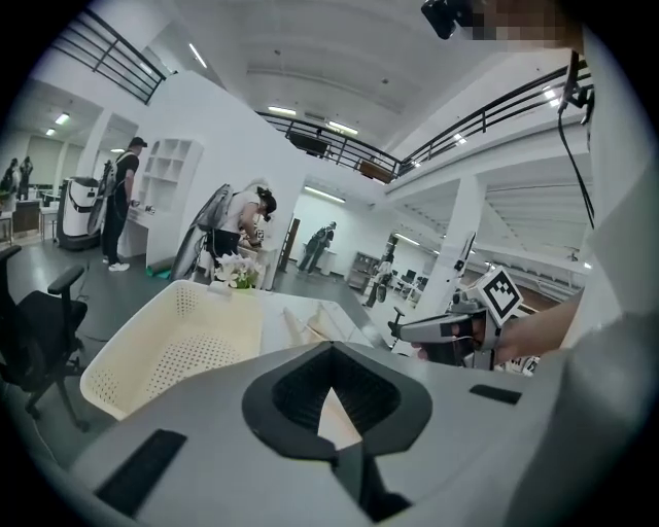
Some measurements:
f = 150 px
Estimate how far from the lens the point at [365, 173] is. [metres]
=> Around 3.517m.
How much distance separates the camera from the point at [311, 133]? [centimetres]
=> It's 324.8cm away.
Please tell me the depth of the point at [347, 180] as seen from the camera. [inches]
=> The depth is 132.9in.
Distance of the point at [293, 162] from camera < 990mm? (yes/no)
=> no
